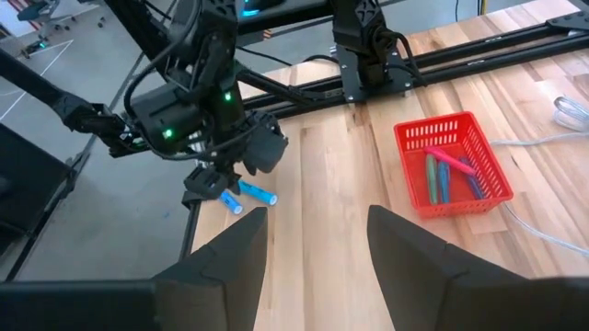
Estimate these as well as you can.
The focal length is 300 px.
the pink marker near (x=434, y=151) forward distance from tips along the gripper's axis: 350 mm
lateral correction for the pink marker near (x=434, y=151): right
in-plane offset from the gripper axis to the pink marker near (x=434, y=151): right by 214 mm, then down by 84 mm
